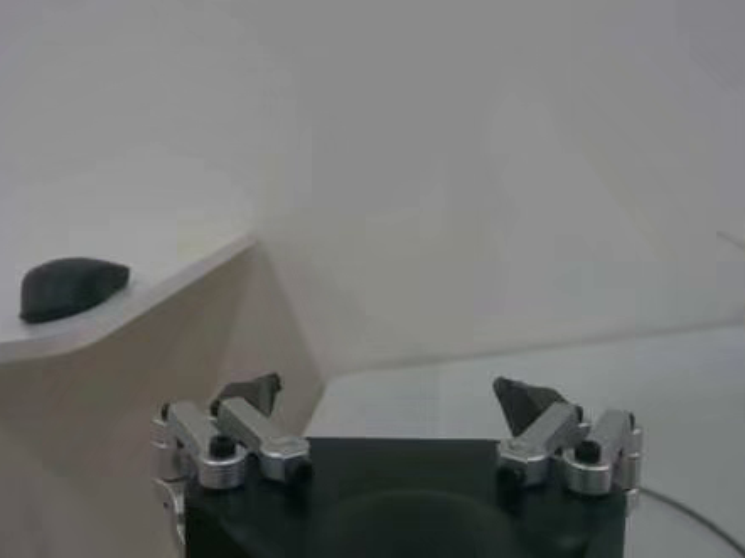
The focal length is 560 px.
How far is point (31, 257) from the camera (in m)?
0.761
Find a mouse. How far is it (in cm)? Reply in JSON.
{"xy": [73, 285], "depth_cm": 43.3}
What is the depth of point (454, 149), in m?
0.633
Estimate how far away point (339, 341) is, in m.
0.718
